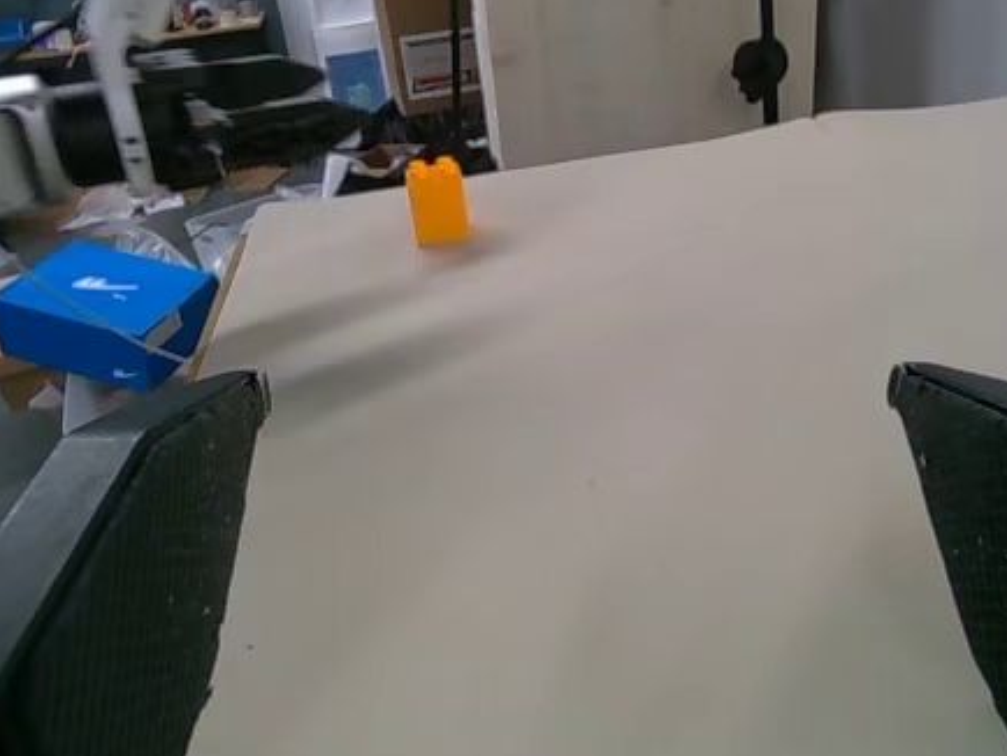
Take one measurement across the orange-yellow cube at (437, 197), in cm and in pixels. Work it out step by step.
Real span ≈ 4.7 cm
Edges: (432, 165), (445, 245)
Span in pixels = √((445 - 432)² + (245 - 165)²) = 81 px
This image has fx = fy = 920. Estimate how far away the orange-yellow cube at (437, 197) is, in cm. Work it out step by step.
Depth = focal length · real span / span in pixels = 920 · 4.7 / 81 = 53.4 cm
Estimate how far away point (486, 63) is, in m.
1.149
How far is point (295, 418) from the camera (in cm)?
37.8
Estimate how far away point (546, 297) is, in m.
0.454
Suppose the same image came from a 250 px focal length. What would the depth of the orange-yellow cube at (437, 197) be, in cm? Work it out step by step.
Depth = focal length · real span / span in pixels = 250 · 4.7 / 81 = 14.5 cm
